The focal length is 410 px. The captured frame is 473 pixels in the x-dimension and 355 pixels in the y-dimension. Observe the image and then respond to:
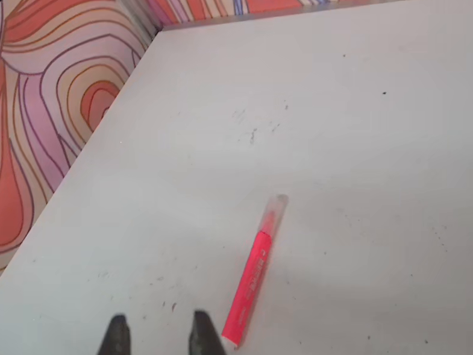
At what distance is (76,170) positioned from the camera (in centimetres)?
63.0

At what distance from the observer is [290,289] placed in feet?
1.281

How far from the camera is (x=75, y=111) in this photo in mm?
694

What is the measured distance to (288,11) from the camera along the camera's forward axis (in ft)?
2.058

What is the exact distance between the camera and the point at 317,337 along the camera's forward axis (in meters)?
0.362

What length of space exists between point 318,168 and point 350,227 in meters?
0.069

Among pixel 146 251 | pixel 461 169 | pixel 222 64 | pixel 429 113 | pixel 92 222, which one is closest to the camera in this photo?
pixel 461 169

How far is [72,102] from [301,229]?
18.80 inches

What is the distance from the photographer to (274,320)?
1.252ft

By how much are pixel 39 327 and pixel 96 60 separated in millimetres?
437

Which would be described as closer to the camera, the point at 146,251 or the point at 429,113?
the point at 429,113

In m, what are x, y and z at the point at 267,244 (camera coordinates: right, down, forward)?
(0.025, 0.057, 0.415)

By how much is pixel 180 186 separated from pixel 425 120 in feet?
0.885

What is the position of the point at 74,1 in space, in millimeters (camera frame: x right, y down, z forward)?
(-291, -295, 656)

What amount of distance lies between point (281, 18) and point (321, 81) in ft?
0.525

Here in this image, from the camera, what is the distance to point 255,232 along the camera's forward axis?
0.434m

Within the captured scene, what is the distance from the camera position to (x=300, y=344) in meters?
0.364

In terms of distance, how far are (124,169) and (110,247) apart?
116mm

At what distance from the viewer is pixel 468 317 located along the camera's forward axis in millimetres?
333

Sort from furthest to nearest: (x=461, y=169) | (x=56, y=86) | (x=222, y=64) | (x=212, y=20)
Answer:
1. (x=212, y=20)
2. (x=56, y=86)
3. (x=222, y=64)
4. (x=461, y=169)

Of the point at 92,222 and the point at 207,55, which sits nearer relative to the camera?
the point at 92,222

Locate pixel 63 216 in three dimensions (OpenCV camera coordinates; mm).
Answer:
(-257, 54, 577)

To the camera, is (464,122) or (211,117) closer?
(464,122)
